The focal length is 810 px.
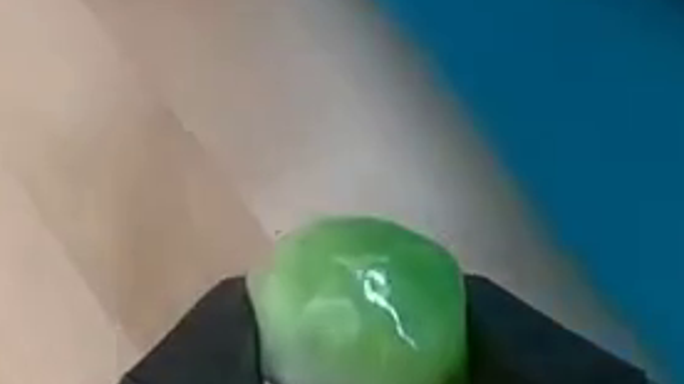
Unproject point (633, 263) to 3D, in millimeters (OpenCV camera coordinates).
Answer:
(69, 17, 198)

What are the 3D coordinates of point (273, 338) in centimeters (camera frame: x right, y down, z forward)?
(-0.8, 1.7, 9.2)

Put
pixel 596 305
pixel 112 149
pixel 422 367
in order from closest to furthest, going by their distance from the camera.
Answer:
1. pixel 422 367
2. pixel 596 305
3. pixel 112 149

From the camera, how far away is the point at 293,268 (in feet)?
0.310

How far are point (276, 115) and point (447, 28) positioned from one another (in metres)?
0.050

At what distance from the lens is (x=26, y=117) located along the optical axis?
22.8 centimetres

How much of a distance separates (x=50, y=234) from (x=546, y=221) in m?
0.134

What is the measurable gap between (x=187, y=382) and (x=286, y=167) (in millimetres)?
143

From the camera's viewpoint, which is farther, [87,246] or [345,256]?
[87,246]

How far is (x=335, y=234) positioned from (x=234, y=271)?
12.0 cm

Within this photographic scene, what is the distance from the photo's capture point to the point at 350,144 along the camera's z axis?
0.212 m

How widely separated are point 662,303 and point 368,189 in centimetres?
7.5

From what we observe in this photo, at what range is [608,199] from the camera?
7.88 inches

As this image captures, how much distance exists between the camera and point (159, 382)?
7.3 centimetres

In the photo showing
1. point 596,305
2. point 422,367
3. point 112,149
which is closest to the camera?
point 422,367

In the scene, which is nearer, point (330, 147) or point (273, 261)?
point (273, 261)

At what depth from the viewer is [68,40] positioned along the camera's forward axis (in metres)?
0.229

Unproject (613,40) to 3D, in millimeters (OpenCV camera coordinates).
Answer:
(66, -37, 204)

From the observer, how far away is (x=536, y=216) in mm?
203

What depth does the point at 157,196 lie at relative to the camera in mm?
219

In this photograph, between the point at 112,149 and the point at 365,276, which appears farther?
the point at 112,149

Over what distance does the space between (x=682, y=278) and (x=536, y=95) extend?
5.5 cm

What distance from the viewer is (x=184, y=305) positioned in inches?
8.42
